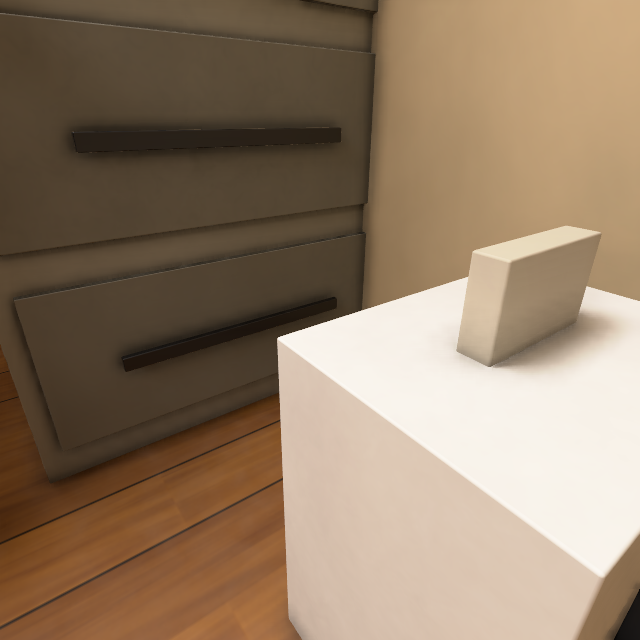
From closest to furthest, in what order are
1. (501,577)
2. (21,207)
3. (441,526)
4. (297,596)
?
1. (501,577)
2. (441,526)
3. (297,596)
4. (21,207)

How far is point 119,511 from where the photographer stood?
2.139 feet

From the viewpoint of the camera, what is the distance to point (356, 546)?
0.331 m

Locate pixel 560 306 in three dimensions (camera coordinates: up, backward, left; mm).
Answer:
(11, -348, -194)

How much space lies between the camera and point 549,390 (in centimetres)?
28.6

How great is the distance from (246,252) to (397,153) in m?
0.325

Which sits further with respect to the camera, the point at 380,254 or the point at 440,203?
the point at 380,254

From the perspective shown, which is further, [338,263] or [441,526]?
[338,263]

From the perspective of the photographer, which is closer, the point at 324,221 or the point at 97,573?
the point at 97,573

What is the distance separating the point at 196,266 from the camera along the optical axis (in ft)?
2.306

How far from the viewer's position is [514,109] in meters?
0.593

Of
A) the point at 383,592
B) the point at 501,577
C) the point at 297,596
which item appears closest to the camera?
the point at 501,577

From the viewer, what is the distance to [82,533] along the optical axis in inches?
24.32

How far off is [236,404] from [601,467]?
28.58 inches

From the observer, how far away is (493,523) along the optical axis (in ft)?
0.693

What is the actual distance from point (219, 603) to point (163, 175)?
57.4cm

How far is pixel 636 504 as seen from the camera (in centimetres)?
20.3

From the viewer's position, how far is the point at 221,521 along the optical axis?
2.091 ft

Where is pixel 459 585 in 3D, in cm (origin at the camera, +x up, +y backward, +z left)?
(-15.0, -24.4, -7.9)

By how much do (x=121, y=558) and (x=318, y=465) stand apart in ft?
1.347

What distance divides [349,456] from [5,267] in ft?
1.721

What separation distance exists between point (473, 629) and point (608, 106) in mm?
559

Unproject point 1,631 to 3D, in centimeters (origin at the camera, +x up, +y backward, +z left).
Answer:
(-36.1, -50.1, 36.9)
